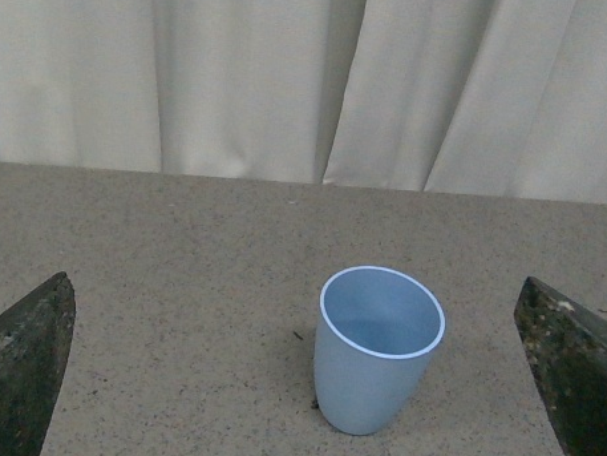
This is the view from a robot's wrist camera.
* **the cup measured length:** 11.5 centimeters.
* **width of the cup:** 7.2 centimeters.
